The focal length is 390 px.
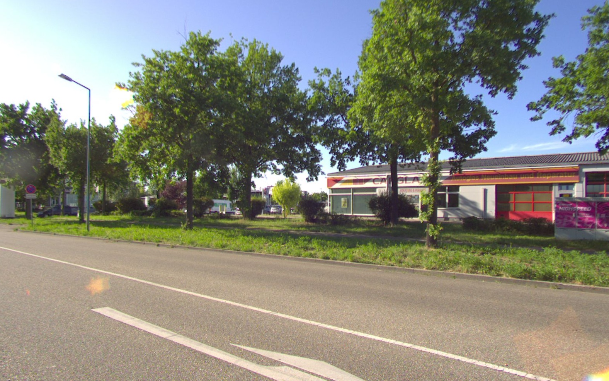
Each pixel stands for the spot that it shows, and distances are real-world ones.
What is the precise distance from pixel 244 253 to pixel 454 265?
22.4 feet

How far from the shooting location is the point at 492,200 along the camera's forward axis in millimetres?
29144

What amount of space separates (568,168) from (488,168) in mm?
4771

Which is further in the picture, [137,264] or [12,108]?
[12,108]

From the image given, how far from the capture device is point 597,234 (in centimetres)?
1521

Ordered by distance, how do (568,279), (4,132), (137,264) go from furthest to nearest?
(4,132) → (137,264) → (568,279)

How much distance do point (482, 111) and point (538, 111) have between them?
8.05 m

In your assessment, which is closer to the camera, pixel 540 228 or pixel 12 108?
pixel 540 228

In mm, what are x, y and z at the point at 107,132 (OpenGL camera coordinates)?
(-14099, 4031, -26976)

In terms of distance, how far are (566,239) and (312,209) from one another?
14.3 metres

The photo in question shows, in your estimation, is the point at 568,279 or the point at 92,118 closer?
the point at 568,279

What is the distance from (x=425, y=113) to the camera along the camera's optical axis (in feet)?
39.8

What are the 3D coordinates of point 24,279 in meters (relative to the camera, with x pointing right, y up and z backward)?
(-5.92, -1.82, -7.84)

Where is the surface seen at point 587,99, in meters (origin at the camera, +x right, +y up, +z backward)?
(10.90, 3.40, -15.52)

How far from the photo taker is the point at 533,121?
59.2 ft

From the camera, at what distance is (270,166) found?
1216 inches

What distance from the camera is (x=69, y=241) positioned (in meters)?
18.2

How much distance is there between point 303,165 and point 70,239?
47.7ft

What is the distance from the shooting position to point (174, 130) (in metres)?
16.1

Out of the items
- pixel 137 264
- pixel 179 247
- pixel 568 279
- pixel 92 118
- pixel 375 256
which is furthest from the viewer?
pixel 92 118

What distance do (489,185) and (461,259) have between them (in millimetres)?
21434

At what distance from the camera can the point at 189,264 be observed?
10.7 meters

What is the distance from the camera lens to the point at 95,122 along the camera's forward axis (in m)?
26.4
